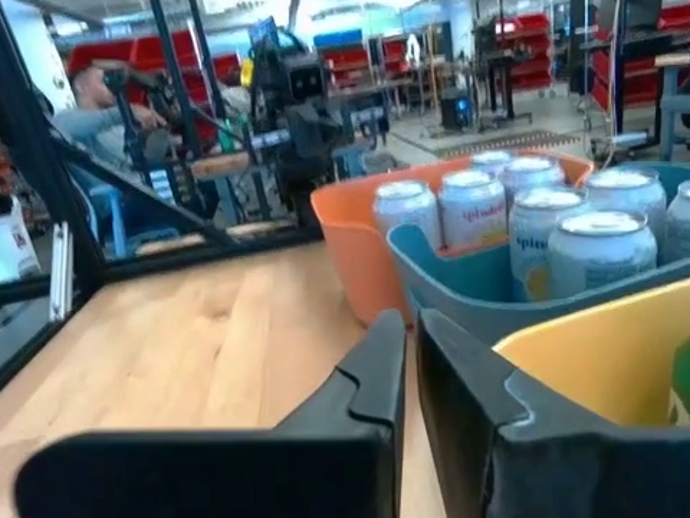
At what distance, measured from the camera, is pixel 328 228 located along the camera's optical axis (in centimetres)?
44.4

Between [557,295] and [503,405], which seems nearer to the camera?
[503,405]

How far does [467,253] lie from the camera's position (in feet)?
1.349

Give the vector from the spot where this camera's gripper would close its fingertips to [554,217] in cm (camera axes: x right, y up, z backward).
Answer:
(14.1, 4.9, -23.2)

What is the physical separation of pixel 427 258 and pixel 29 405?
1.274 ft

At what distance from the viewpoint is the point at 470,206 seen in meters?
0.469

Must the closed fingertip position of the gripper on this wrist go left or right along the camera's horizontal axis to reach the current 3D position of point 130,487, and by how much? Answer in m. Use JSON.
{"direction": "left", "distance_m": 0.033}

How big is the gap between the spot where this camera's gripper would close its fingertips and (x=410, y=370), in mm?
288

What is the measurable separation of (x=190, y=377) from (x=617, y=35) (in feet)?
12.437

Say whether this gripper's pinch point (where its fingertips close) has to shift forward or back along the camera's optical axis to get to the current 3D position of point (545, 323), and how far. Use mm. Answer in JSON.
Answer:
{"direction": "forward", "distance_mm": 100}

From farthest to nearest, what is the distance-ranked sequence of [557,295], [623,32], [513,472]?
[623,32] > [557,295] > [513,472]

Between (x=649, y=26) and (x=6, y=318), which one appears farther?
(x=649, y=26)

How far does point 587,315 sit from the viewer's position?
0.210 metres

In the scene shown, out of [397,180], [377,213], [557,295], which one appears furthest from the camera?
[397,180]

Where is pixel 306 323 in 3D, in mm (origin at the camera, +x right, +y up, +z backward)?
(-39, -66, -487)

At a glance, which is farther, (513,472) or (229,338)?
(229,338)

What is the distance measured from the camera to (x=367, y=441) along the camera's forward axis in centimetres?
3.6

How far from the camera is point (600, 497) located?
1.50 inches

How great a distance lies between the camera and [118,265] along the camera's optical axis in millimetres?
760

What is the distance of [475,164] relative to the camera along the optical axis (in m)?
0.545

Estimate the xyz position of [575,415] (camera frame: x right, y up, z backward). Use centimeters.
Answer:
(3.1, -2.1, -6.0)

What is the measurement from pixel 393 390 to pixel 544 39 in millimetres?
4908

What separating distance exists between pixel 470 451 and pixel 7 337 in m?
0.705

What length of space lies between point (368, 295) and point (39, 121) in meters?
0.546

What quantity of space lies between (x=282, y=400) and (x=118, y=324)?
0.960ft

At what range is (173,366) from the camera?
454mm

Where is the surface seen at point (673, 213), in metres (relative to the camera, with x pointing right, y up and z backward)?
(0.235, 0.032, -0.317)
